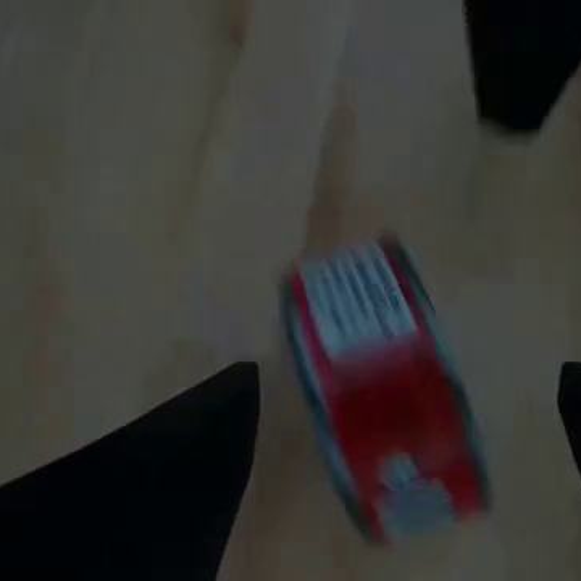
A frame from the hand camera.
estimated depth of the red can ... 12 centimetres
Gripper-view vertical move to the red can ... down
